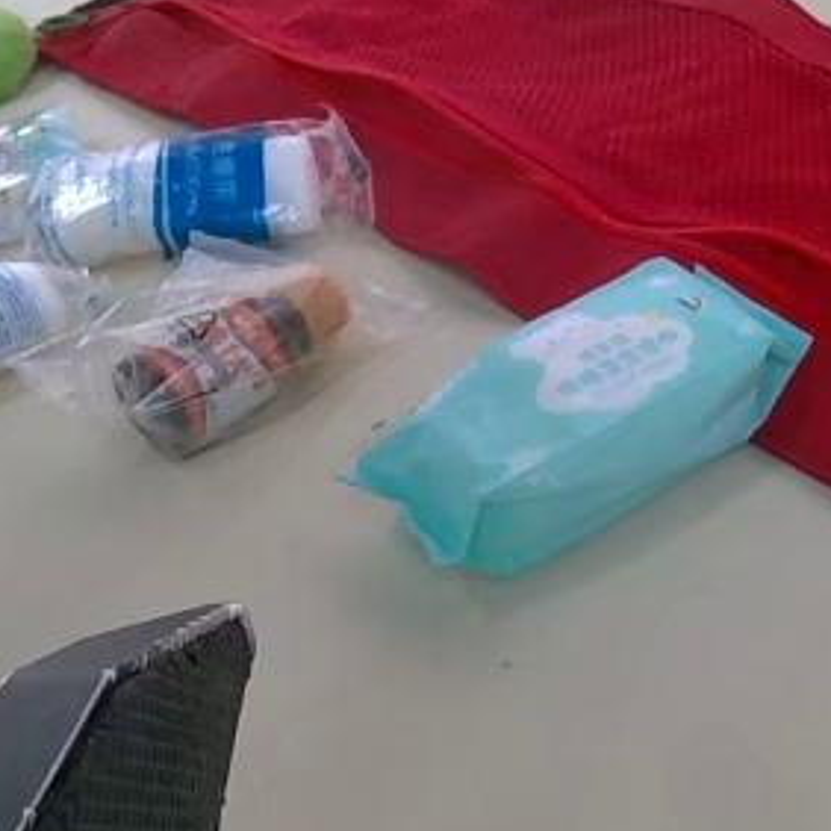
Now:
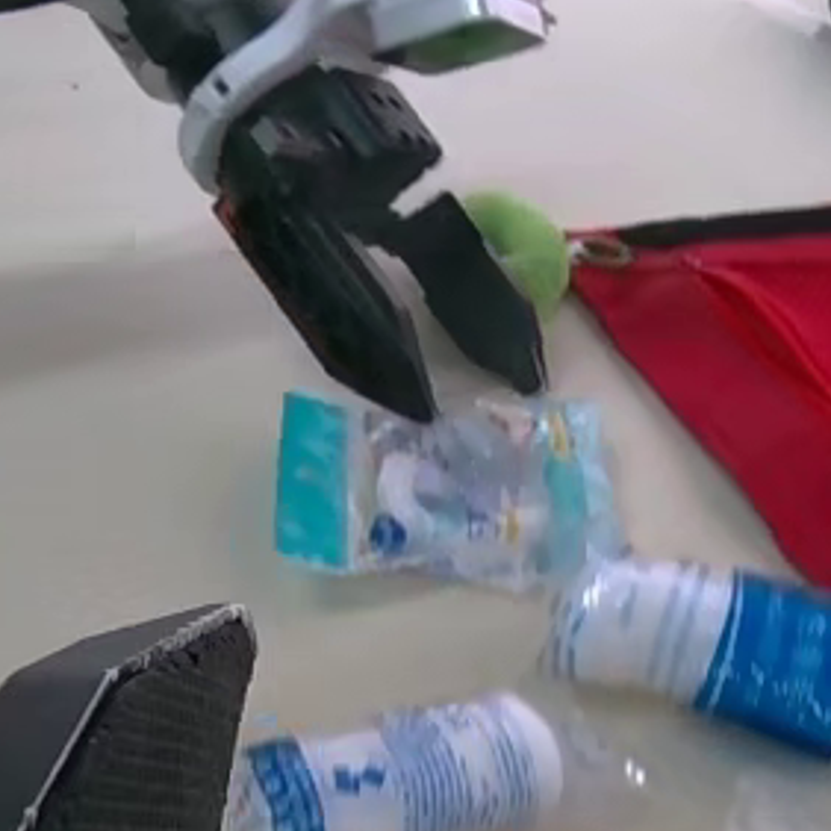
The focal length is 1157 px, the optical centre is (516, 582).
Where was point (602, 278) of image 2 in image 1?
[69, 42]
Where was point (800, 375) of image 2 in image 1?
[227, 36]
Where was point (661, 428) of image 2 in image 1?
[131, 112]
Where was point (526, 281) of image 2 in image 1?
out of view
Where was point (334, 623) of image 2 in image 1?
out of view
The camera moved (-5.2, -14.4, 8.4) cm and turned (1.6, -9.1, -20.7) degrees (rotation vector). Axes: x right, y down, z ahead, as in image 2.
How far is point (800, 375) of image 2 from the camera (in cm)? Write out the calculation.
Same point in image 1: (227, 36)
Lens distortion: small
Without the rotation = (227, 36) rotated by (-1.6, 9.1, 20.7) degrees = (613, 49)
Disparity in y = 49 - 375 = -326 px
Pixels from centre = 49 - 582 = -533 px
Depth = (focal length * move down - pixels from centre * move ahead) / disparity = (1157 * (-14.4) - (-533) * 8.4) / (-326) = (-16660.8 - (-4477.2)) / (-326) = -12183.6 / (-326) = 37.4 cm
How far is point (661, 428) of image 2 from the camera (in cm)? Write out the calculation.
Same point in image 1: (131, 112)
Lens distortion: small
Without the rotation = (131, 112) rotated by (-1.6, 9.1, 20.7) degrees = (501, 92)
Disparity in y = 92 - 428 = -336 px
Pixels from centre = 92 - 582 = -490 px
Depth = (focal length * move down - pixels from centre * move ahead) / disparity = (1157 * (-14.4) - (-490) * 8.4) / (-336) = (-16660.8 - (-4116)) / (-336) = -12544.8 / (-336) = 37.3 cm
